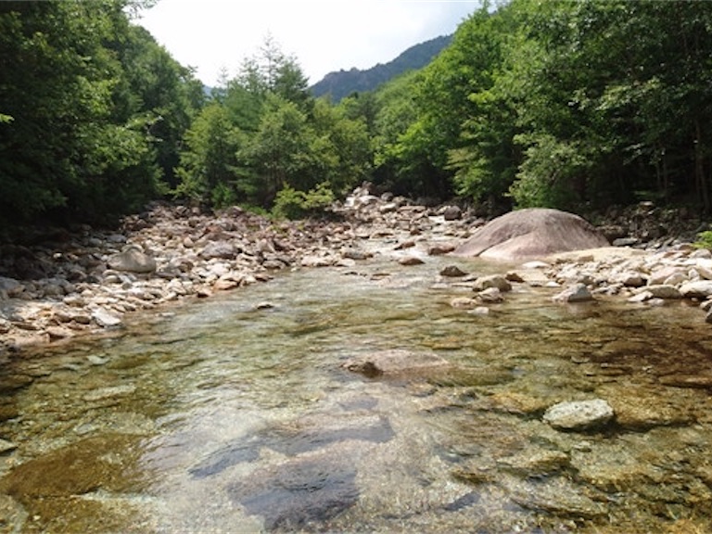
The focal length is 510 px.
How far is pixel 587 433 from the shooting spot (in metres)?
3.49

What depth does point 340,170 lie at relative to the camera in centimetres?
3023

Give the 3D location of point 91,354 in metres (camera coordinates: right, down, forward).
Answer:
(-3.14, 1.04, 6.05)

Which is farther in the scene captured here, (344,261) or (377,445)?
(344,261)

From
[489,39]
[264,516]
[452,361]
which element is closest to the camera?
[264,516]

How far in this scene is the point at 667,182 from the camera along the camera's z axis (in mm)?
15682

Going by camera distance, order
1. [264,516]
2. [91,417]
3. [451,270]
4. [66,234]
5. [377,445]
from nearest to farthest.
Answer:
1. [264,516]
2. [377,445]
3. [91,417]
4. [451,270]
5. [66,234]

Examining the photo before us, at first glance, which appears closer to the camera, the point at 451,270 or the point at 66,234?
the point at 451,270

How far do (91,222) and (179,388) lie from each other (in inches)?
534

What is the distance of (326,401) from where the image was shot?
4.28 metres

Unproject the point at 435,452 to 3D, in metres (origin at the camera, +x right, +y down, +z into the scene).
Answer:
(0.52, 1.22, 3.34)

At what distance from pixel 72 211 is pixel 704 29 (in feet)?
58.7

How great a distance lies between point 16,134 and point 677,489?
472 inches

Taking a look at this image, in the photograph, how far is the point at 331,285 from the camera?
10.7 m

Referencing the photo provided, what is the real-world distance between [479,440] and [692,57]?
1298 cm

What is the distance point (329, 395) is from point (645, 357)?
3.15 meters

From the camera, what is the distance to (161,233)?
54.0 ft

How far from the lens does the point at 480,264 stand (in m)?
12.5

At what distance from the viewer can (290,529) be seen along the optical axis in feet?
8.60

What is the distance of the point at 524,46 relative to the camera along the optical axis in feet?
59.0

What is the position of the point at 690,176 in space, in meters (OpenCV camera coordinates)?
(10.28, -2.78, 15.70)

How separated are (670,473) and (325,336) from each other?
13.7ft
